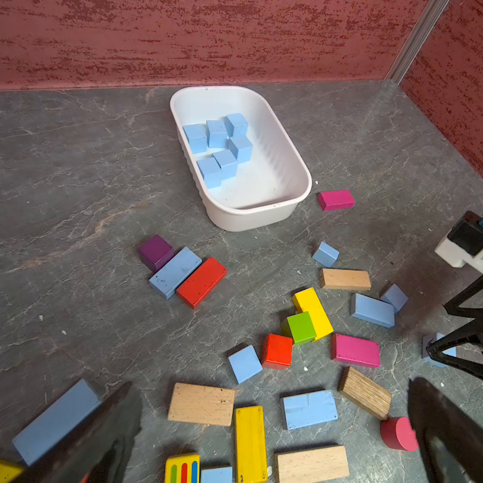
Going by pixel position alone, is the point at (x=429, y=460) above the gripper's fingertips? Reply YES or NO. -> NO
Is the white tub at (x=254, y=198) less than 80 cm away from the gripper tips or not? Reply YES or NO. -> YES
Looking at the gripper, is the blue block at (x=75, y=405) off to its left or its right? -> left
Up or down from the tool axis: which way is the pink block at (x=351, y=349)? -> down
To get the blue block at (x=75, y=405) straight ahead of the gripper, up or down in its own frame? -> down
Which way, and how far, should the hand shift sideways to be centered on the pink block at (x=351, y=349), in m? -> 0.098 right
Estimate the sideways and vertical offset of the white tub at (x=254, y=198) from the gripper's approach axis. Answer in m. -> 0.032 left, 0.057 down
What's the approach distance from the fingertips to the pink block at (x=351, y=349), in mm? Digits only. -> 185
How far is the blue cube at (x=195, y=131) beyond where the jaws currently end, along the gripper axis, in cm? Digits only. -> 40.4
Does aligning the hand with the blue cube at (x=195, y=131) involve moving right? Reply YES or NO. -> NO
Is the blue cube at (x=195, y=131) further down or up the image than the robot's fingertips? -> up
